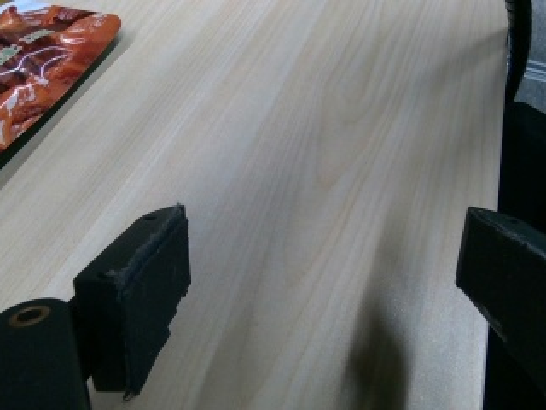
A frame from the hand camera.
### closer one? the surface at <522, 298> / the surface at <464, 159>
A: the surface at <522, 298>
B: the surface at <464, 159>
A

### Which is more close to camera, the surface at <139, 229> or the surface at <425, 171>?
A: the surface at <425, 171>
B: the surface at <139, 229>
B

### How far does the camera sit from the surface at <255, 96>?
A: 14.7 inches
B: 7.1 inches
B

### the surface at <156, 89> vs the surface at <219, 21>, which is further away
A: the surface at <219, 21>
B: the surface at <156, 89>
A

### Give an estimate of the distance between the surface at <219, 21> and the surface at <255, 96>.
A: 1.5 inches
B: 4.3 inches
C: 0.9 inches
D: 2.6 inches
D

